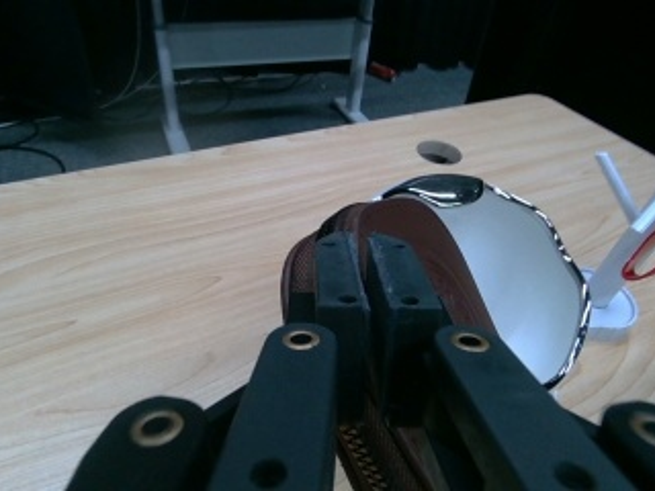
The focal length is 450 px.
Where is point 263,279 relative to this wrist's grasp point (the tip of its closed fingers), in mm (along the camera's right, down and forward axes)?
(-54, 17, 214)

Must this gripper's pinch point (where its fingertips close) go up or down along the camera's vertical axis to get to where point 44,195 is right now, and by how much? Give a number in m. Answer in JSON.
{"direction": "up", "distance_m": 0.050}

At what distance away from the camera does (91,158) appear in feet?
4.97

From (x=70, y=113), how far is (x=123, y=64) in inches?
14.27

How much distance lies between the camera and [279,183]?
0.42 metres

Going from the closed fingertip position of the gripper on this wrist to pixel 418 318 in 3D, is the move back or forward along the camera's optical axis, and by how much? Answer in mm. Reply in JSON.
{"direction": "back", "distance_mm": 35}

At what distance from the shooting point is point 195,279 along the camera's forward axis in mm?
321

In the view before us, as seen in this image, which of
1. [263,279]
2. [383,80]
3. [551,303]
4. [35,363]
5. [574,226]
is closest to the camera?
[551,303]

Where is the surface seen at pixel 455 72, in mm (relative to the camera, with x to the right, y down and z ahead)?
(699, -949, 2449)

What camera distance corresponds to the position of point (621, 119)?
1.07 metres

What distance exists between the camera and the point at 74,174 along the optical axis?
39.5cm

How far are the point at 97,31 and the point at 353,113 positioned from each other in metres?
1.00

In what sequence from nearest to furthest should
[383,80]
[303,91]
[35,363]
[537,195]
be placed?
[35,363] → [537,195] → [303,91] → [383,80]

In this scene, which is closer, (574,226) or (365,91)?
(574,226)

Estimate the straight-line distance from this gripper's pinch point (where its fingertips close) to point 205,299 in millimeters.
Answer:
217

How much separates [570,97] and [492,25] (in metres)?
0.35

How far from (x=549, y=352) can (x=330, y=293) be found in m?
0.18

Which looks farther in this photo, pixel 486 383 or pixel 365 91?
pixel 365 91

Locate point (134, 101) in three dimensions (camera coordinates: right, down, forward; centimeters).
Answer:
(-81.3, -60.6, 183.7)

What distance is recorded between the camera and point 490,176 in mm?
466

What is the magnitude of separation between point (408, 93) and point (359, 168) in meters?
1.90

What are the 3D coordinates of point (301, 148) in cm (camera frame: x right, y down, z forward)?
(-2.7, -10.3, 46.8)

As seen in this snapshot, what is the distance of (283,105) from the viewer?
1921mm

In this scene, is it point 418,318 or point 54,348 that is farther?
point 54,348

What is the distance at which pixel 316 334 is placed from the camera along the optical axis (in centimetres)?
7.3

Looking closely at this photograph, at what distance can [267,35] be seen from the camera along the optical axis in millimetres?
1592

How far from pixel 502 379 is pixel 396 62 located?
2.46 m
